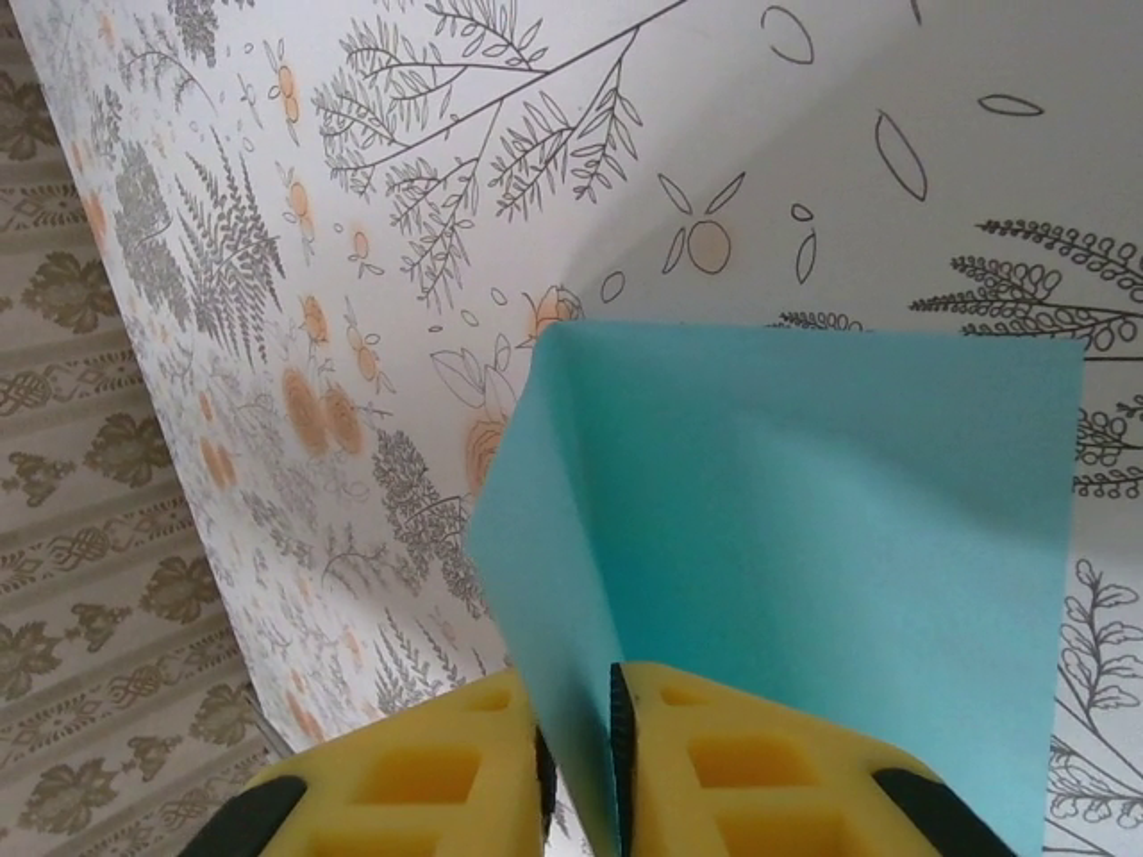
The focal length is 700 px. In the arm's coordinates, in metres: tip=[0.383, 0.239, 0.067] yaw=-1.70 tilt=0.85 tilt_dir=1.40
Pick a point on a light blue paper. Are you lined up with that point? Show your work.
Light blue paper: at (818, 522)
Spot straight below the gripper: (791, 551)
Gap right in the image ≈ 0.004 m
Gap up in the image ≈ 0.008 m
Image right, in the arm's axes = (cos(yaw), sin(yaw)) = (cos(-1.70), sin(-1.70)) = (-0.129, -0.992)
Image up, in the arm's axes = (-sin(yaw), cos(yaw)) = (0.992, -0.129)
Move = gap right × image right + gap up × image up = 0.004 × (-0.129, -0.992) + 0.008 × (0.992, -0.129) = (0.007, -0.005) m
Target = tip + move = (0.383, 0.239) + (0.007, -0.005) = (0.390, 0.234) m
Length of the move = √(0.007² + (-0.005)²) = 0.009 m
Lined up (within 0.02 m)? 0.009 < 0.02, so yes
